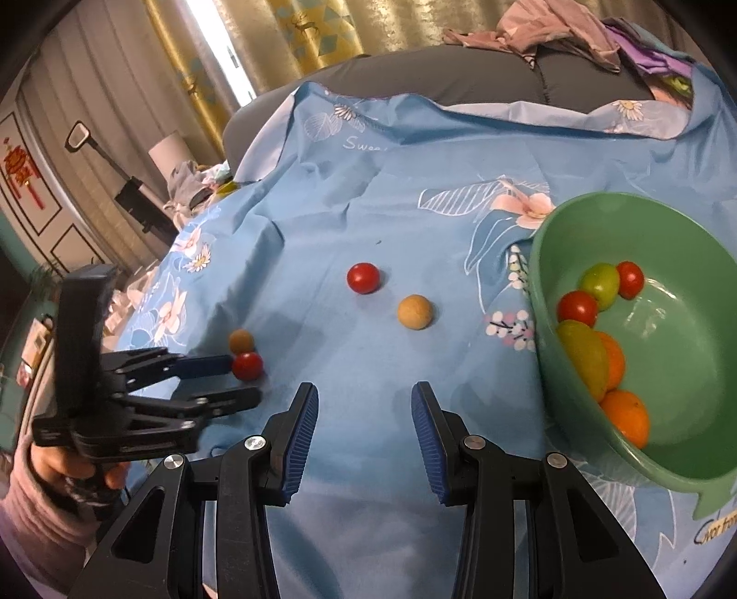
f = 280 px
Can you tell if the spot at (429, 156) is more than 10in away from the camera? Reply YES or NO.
YES

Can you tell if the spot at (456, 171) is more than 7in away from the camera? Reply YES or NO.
YES

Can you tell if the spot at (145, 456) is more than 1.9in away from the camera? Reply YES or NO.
YES

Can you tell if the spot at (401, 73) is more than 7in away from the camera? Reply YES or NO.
YES

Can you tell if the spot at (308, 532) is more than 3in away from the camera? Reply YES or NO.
YES

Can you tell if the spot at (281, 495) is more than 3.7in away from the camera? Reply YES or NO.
NO

